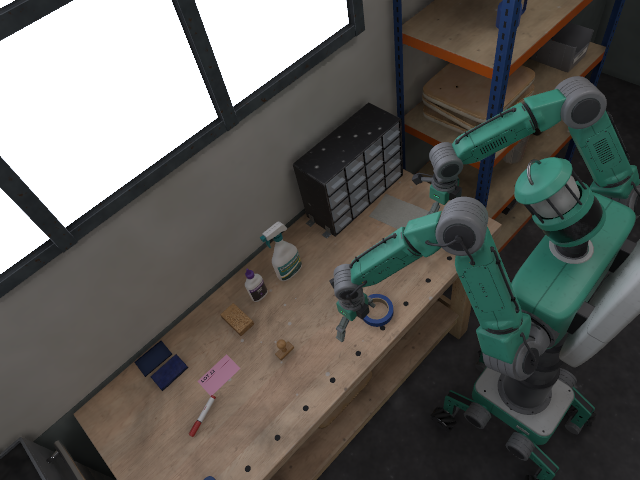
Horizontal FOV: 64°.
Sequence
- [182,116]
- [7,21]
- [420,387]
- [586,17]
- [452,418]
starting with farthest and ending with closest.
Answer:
[586,17]
[420,387]
[452,418]
[182,116]
[7,21]

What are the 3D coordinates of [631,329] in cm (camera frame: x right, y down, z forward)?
(149.8, 43.0, 246.6)

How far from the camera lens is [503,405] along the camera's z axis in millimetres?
1966

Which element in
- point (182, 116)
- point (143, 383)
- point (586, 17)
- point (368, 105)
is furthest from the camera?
point (586, 17)

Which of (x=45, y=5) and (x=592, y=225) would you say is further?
(x=592, y=225)

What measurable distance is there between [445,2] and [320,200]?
0.876 metres

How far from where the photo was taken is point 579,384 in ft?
7.721

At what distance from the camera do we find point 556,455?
2196 mm

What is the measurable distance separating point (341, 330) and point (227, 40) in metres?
0.835

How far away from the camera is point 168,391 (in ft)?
5.539

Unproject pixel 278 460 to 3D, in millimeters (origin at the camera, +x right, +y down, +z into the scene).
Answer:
(-122, 648, 1508)

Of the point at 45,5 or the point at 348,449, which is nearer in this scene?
the point at 45,5

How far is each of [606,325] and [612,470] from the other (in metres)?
1.504

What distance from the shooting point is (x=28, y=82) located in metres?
1.064

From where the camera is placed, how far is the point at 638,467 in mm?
2124

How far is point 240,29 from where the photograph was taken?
1369 millimetres

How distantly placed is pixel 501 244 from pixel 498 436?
98.2cm

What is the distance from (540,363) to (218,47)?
1.364m

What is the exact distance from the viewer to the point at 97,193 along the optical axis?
4.324 ft

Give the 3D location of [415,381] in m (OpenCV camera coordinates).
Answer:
(0.461, 0.683, 2.476)

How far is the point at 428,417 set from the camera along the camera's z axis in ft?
7.770

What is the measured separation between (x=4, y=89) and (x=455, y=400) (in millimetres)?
1886

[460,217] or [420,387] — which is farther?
[420,387]
